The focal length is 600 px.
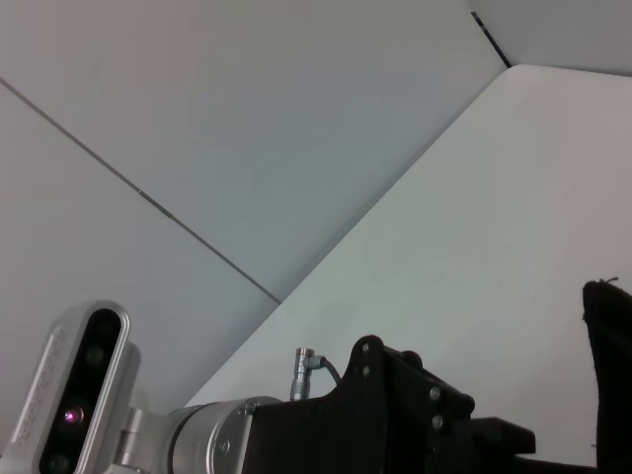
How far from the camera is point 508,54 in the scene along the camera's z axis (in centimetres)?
72.3

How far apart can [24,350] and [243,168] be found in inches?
12.15

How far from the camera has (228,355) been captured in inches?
29.47

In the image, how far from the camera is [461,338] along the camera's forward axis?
49.9cm

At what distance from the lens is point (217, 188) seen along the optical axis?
66.9cm

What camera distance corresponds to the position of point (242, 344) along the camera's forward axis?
0.748 meters

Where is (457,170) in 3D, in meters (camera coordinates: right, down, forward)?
(0.148, -0.075, 0.658)

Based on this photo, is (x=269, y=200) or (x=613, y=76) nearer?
(x=613, y=76)

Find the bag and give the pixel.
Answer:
[611, 395]

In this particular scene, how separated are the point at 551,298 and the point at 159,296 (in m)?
0.428

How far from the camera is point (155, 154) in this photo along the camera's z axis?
632 mm

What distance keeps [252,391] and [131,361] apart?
1.299 ft

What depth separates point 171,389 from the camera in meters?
0.733

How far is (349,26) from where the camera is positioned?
0.659 metres

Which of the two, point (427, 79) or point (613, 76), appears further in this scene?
point (427, 79)

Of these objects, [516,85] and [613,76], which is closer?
[613,76]

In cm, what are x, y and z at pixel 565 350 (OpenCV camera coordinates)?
(17.2, 7.9, 42.7)

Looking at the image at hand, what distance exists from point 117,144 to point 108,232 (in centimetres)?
9.6
